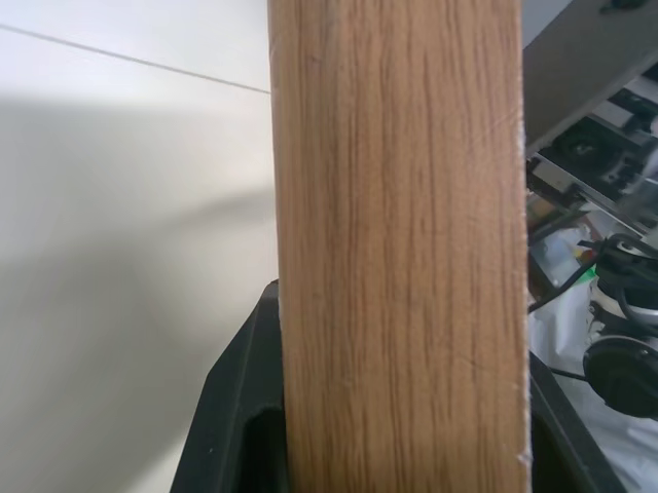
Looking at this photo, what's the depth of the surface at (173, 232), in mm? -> ~214 mm
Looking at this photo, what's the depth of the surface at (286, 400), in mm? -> ~60 mm
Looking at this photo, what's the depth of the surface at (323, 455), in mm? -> ~57 mm
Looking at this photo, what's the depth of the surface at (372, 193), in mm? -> ~56 mm
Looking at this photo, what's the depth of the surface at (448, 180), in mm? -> ~56 mm
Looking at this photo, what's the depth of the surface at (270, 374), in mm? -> ~67 mm
